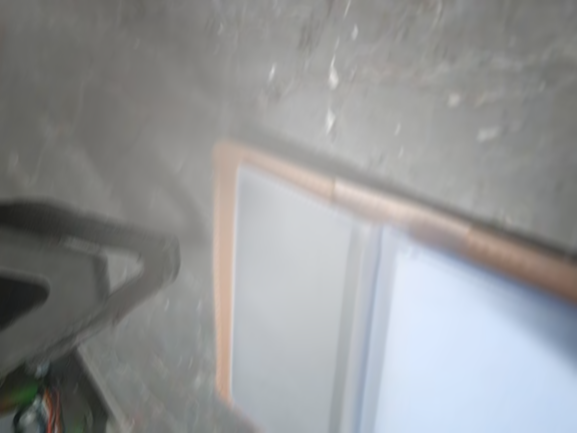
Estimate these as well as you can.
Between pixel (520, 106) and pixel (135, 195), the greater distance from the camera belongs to pixel (135, 195).
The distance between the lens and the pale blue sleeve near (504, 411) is 12.5 cm.
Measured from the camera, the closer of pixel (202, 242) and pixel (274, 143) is pixel (274, 143).
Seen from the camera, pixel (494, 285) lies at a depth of 12.0 cm.
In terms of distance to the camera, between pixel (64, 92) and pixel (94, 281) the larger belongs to pixel (64, 92).
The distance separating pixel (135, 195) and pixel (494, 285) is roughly 19.9 cm.
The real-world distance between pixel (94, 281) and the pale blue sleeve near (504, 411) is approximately 11.7 cm.
